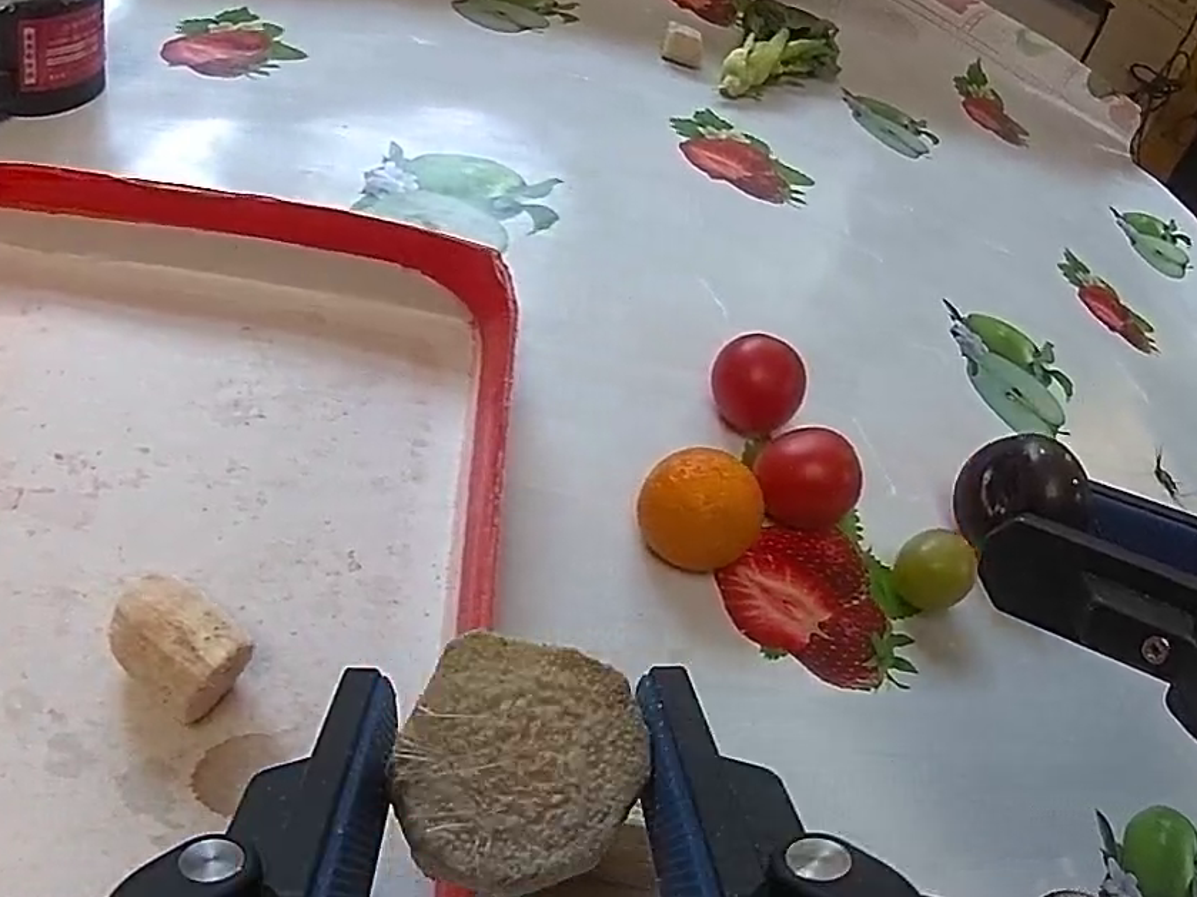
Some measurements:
If the gripper fingers can only open to 0.013 m, is the rough grey-brown block @ [520, 760] narrow enough to fit between them? Answer yes or no.

no

The direction from the rough grey-brown block @ [520, 760] to the red-edged tray @ [497, 417] in the image: down or up?

up

